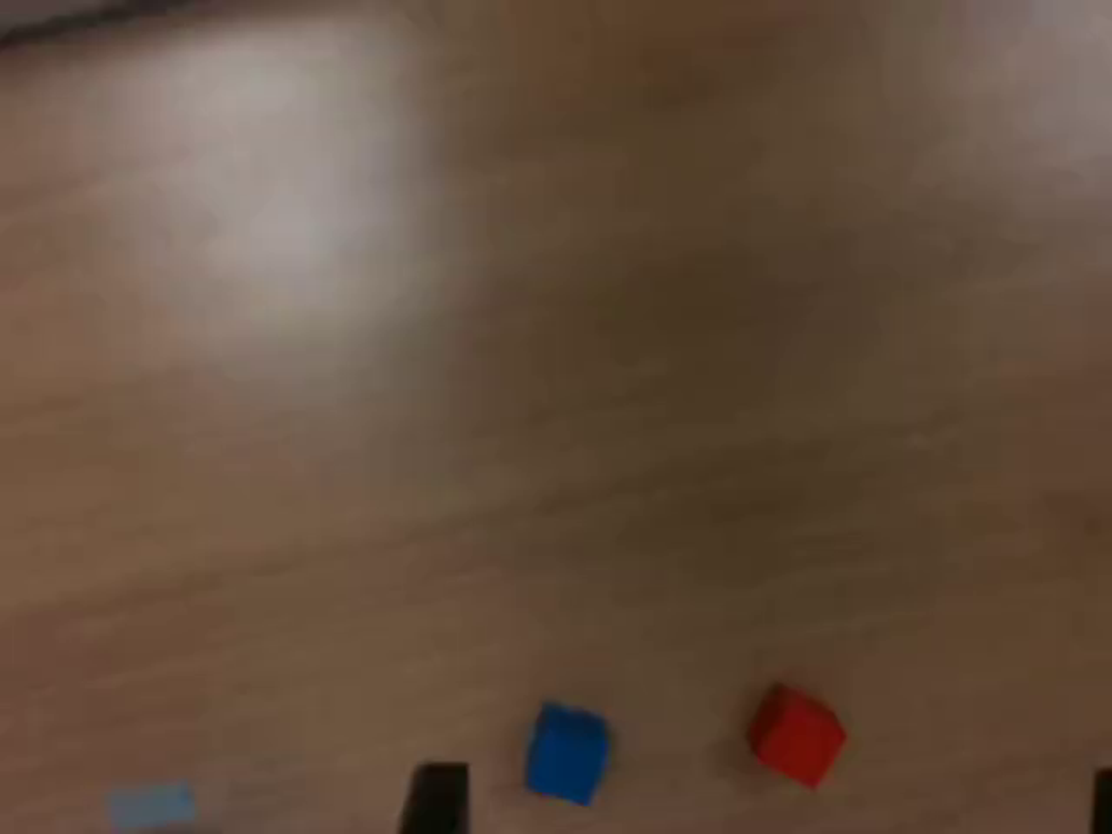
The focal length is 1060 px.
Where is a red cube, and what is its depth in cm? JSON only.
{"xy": [796, 737], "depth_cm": 40.0}
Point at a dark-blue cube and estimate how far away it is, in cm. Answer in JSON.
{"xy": [569, 747], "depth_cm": 39.6}
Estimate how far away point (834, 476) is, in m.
0.41
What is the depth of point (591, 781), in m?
0.39
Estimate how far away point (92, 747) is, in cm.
42.3
